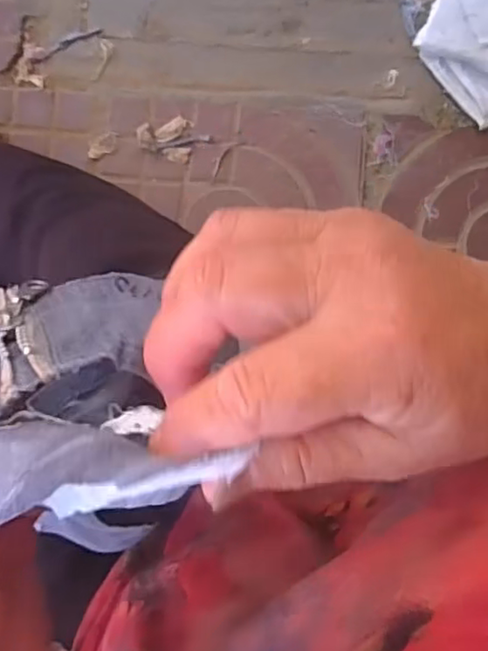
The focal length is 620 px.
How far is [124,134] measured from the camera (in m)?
0.69

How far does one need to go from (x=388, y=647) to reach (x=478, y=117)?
577 millimetres

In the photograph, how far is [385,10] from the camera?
0.67 m

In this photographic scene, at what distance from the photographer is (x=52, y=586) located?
0.38 m

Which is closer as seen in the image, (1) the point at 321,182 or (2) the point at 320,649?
(2) the point at 320,649

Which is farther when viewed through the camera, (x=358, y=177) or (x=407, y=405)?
(x=358, y=177)

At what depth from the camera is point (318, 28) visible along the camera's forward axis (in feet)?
2.23

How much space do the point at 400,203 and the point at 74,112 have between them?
15.08 inches

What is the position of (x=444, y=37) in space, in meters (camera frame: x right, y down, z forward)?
(0.213, -0.307, 0.621)

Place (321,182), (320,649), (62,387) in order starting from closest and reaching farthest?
(320,649) → (62,387) → (321,182)

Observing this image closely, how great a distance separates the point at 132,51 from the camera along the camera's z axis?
71.0 centimetres

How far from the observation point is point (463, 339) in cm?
15.0

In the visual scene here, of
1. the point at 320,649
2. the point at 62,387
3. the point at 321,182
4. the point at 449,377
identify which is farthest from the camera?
the point at 321,182

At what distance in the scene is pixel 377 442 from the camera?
0.16 metres

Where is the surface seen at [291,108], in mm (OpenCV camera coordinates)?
(52, -237, 658)

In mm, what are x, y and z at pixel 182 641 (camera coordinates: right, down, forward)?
(-25, 138, 283)

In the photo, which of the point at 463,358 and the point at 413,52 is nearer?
the point at 463,358

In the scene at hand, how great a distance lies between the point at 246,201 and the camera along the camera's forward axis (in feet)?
2.18

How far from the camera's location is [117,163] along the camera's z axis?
695 mm

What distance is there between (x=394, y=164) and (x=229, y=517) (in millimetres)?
465

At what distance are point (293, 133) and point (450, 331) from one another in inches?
21.41

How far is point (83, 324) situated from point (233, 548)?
0.421ft

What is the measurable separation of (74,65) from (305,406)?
2.260 ft
